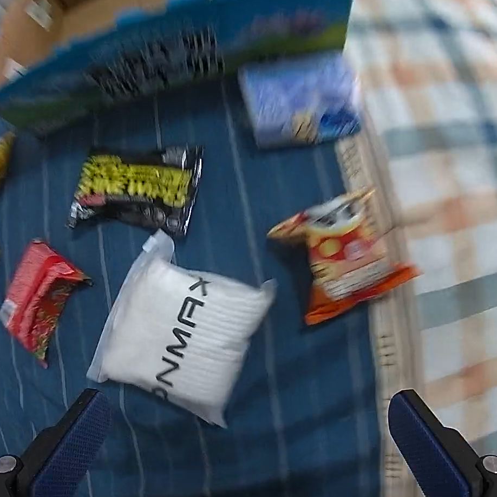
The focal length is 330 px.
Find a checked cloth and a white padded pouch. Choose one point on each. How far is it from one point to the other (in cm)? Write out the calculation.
Checked cloth: pixel (496, 200), depth: about 23.0 cm
White padded pouch: pixel (183, 329), depth: about 22.8 cm
Gap across the image: about 28.7 cm
Depth gap = 23.0 - 22.8 = 0.2 cm
Distance = sqrt(gap across the image^2 + depth gap^2) = sqrt(28.7^2 + 0.2^2) = 28.7 cm
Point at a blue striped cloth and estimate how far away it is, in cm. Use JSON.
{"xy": [295, 416], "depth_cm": 24.8}
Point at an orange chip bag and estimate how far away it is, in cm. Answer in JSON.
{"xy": [347, 259], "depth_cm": 21.7}
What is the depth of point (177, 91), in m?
0.25
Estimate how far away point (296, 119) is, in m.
0.22
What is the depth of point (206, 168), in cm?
25.1
